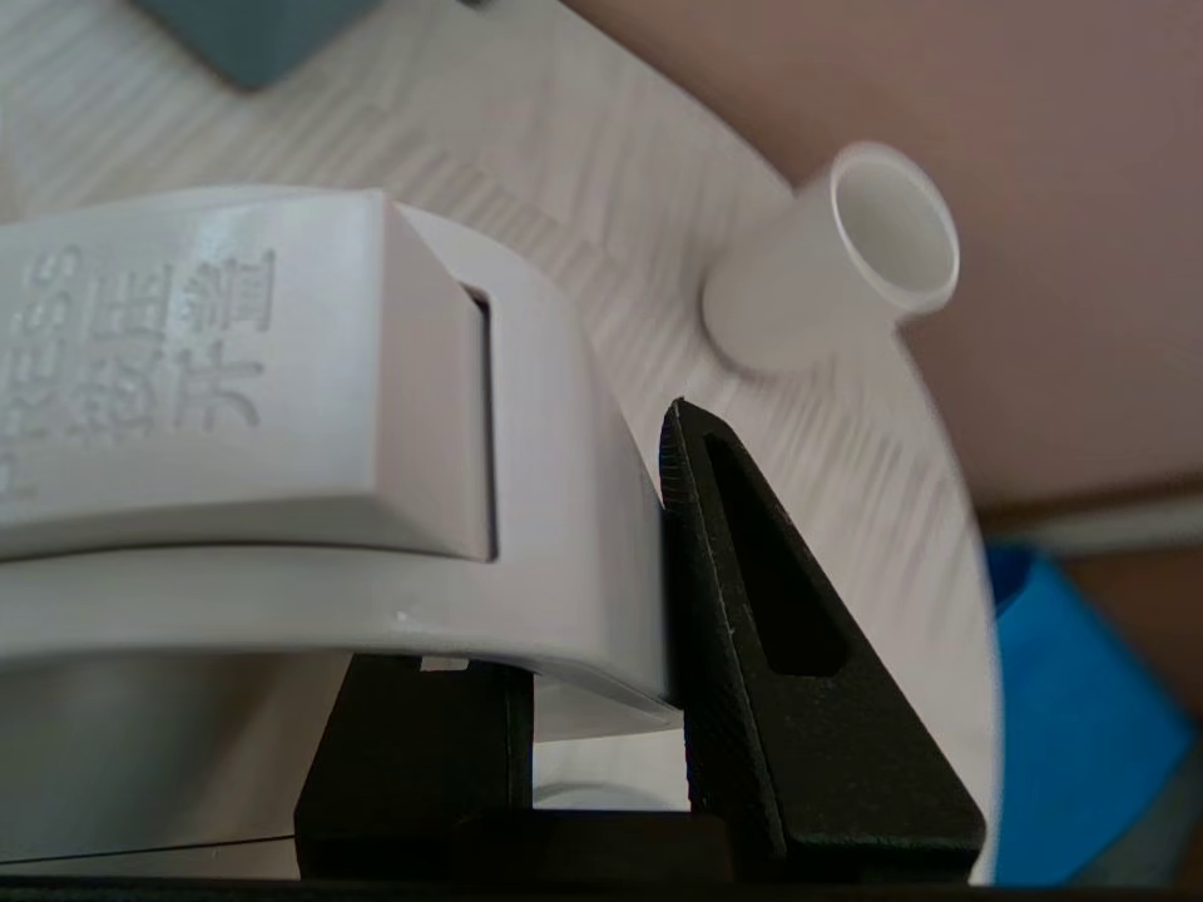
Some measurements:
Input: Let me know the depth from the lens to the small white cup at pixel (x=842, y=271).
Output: Approximately 13.7 in
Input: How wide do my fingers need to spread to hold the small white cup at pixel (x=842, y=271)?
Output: Approximately 2.8 in
